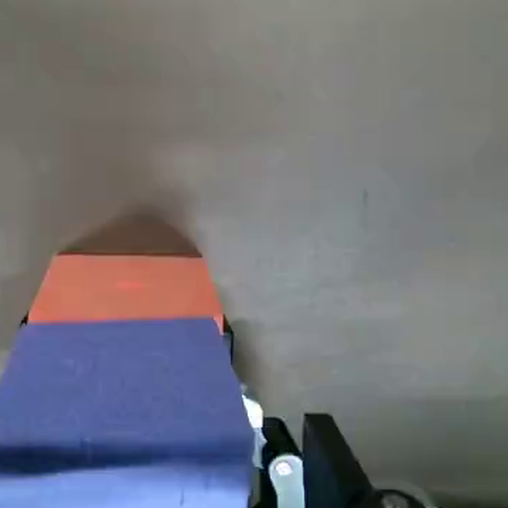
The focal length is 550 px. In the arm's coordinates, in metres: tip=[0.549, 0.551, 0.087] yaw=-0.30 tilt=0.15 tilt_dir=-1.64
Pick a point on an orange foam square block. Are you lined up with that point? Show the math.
Orange foam square block: pixel (123, 286)
Spot straight below the gripper: (145, 417)
Offset right in the image ≈ -0.007 m
Offset up in the image ≈ 0.024 m
Image right, in the arm's axes = (cos(yaw), sin(yaw)) = (cos(-0.30), sin(-0.30)) = (0.955, -0.296)
Image up, in the arm's axes = (-sin(yaw), cos(yaw)) = (0.296, 0.955)
Move = offset right · image right + offset up · image up = -0.007 · (0.955, -0.296) + 0.024 · (0.296, 0.955) = (0.000, 0.025) m
Target = tip + move = (0.549, 0.551) + (0.000, 0.025) = (0.549, 0.576) m
Length of the move = √(0.000² + 0.025²) = 0.025 m
Lined up (within 0.02 m)? 0.025 ≥ 0.02, so no
